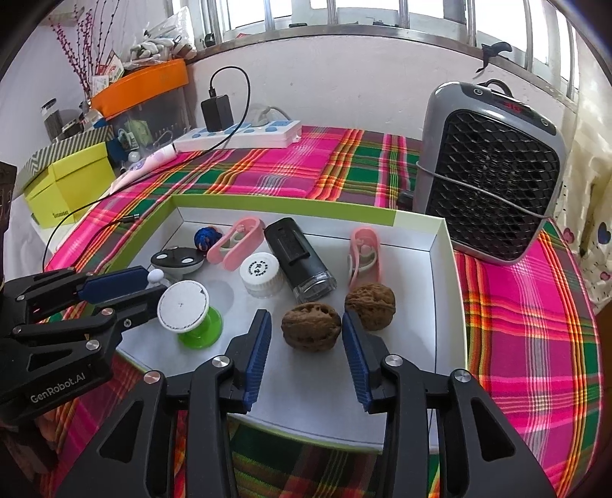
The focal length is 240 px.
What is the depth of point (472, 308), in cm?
13.4
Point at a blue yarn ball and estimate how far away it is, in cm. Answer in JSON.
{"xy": [207, 235], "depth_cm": 17.9}
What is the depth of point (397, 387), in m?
0.063
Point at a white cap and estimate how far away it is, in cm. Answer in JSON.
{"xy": [260, 273], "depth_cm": 14.7}
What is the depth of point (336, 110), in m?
0.422
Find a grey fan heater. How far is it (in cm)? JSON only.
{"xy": [493, 172], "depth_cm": 11.0}
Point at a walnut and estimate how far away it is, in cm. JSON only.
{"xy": [310, 330], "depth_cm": 11.5}
